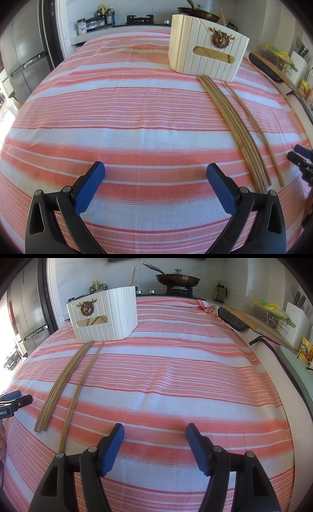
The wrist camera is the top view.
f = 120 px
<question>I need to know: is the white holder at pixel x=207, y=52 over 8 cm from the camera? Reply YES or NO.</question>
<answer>YES</answer>
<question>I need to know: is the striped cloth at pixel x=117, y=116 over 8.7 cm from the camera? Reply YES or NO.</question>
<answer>YES</answer>
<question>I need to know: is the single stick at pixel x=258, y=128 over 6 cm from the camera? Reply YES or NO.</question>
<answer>YES</answer>
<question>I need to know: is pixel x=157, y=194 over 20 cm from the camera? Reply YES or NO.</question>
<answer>NO</answer>
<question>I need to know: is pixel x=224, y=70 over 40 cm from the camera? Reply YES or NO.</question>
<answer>NO</answer>
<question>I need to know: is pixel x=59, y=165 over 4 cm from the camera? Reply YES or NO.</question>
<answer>YES</answer>
